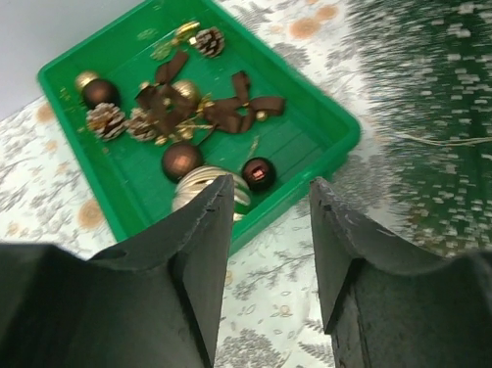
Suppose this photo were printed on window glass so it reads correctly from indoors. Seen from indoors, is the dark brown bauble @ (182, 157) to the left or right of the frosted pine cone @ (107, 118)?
Right
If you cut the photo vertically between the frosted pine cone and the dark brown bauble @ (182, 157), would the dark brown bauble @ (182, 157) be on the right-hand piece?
Yes
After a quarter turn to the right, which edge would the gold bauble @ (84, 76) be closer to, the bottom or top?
Top
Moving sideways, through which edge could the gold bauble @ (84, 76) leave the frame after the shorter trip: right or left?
Left
